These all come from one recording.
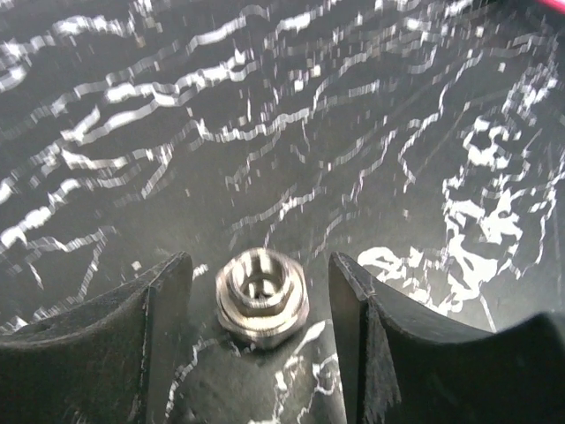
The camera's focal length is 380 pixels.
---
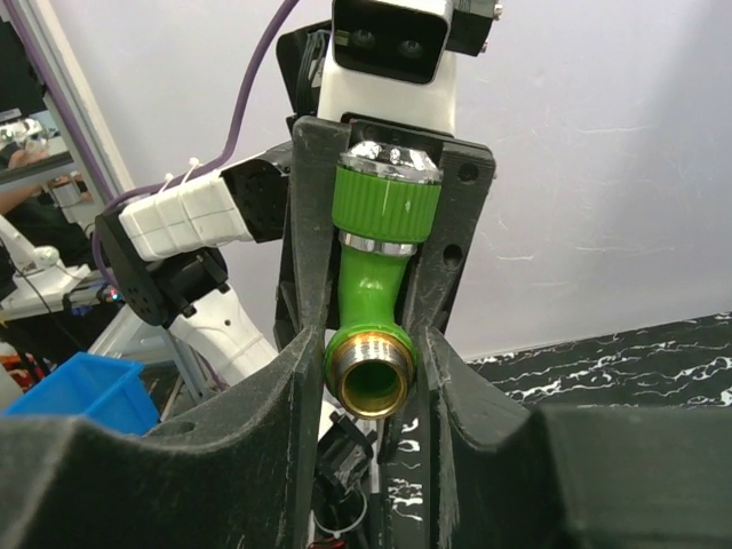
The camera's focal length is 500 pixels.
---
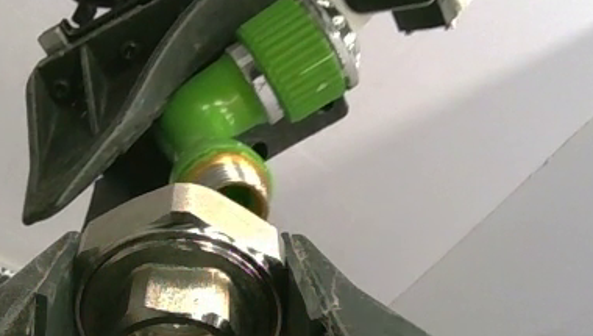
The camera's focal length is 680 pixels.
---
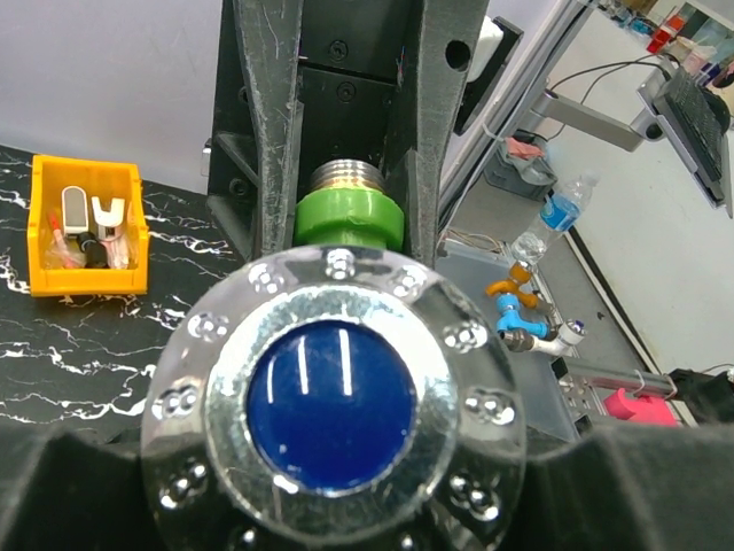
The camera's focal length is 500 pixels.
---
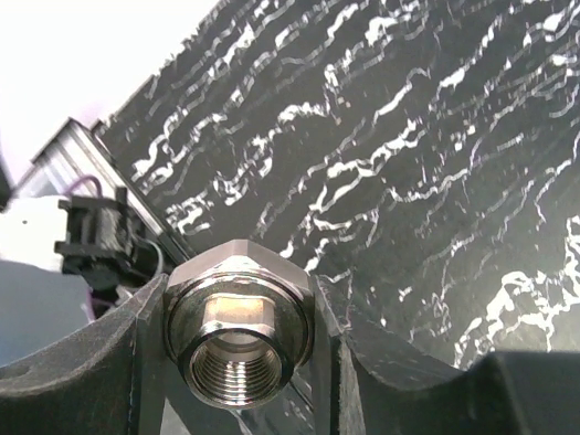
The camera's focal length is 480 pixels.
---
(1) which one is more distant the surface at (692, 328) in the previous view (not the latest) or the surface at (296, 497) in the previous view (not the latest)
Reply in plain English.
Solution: The surface at (692, 328) in the previous view (not the latest), by depth.
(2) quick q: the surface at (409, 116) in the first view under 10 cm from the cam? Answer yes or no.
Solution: no
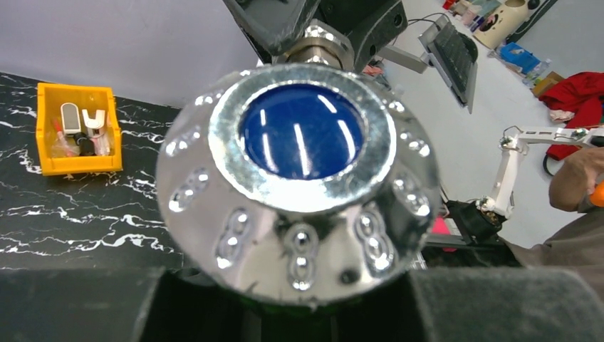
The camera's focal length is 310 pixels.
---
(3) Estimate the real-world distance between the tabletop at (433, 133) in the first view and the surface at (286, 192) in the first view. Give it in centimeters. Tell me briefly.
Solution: Roughly 11.0 cm in a straight line.
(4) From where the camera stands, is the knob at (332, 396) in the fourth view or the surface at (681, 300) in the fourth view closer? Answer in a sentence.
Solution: That would be the knob at (332, 396) in the fourth view.
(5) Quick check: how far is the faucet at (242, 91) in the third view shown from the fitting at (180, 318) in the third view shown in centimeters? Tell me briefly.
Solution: 11.4 cm
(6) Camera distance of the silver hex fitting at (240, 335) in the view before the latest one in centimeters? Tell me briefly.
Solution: Looks like 12.2 cm.
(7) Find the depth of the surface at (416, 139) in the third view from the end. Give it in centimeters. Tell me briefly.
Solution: Somewhere near 13.1 cm.
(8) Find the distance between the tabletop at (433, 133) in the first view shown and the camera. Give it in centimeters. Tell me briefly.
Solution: I'd estimate 25.8 cm.
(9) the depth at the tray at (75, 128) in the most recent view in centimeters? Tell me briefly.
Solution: Roughly 59.4 cm.
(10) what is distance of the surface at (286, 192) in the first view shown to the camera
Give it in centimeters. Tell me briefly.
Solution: Roughly 22.9 cm.
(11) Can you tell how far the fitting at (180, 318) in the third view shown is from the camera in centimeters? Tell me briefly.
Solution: Its depth is about 11.1 cm.
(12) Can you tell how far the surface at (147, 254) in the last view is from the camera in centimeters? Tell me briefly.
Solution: Looks like 9.8 cm.
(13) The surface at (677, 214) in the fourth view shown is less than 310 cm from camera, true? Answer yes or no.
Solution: yes
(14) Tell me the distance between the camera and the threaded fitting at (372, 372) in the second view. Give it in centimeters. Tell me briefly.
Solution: It's roughly 14.1 cm from the lens.
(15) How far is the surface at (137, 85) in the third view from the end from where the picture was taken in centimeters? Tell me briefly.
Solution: Its depth is about 68.4 cm.
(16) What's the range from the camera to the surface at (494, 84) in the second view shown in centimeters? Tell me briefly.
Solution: About 66.1 cm from the camera.
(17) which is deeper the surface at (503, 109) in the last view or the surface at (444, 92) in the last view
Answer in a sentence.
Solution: The farther one is the surface at (444, 92) in the last view.
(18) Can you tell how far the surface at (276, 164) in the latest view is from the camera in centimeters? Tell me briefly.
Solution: Roughly 7.1 cm from the viewpoint.
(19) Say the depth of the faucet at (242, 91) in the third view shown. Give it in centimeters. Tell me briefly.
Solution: I'd estimate 21.4 cm.
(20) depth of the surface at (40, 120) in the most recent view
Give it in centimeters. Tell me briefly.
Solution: Somewhere near 51.8 cm.
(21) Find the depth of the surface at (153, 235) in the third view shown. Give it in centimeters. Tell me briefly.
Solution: Around 11.9 cm.
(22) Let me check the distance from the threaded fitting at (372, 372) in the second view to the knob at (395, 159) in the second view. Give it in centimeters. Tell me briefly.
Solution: Looks like 7.0 cm.
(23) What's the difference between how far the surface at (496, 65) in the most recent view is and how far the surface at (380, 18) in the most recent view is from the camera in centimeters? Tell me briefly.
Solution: Estimated 209.2 cm.
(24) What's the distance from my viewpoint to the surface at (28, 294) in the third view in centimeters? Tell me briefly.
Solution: 10.0 cm from the camera.
